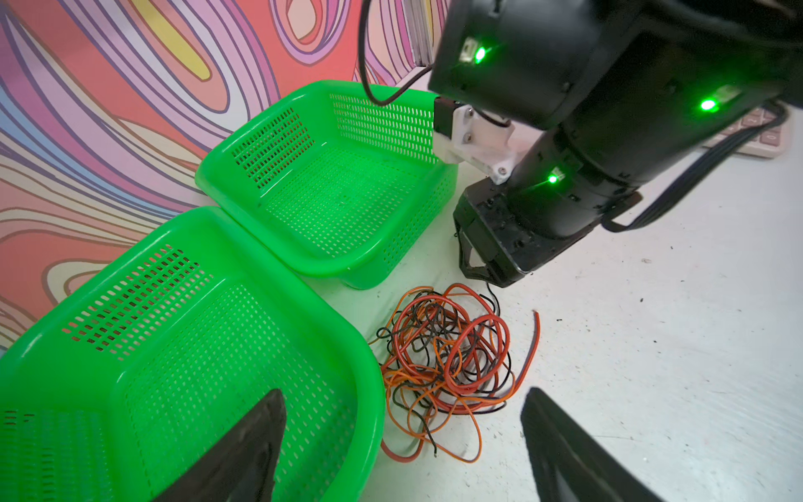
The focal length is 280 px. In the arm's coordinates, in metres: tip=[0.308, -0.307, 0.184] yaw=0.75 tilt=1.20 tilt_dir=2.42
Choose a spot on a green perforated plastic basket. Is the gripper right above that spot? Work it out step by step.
Green perforated plastic basket: pixel (330, 176)
Spot straight below the gripper: (457, 467)
Gap right in the picture: about -0.161 m
Gap up in the picture: about 0.381 m
Picture right, in the arm's axes = (cos(yaw), sin(yaw)) = (cos(0.75), sin(0.75)) = (0.732, 0.682)
Picture up, in the arm's axes = (-sin(yaw), cos(yaw)) = (-0.682, 0.732)
Move = gap right * picture right + gap up * picture up = -0.161 * (0.732, 0.682) + 0.381 * (-0.682, 0.732) = (-0.378, 0.169) m
Goal = tip + move = (0.308, -0.307) + (-0.378, 0.169) = (-0.070, -0.138) m
Length of the move = sqrt((-0.378)^2 + 0.169^2) = 0.414 m
Lined up (within 0.02 m)? 0.414 >= 0.02, so no
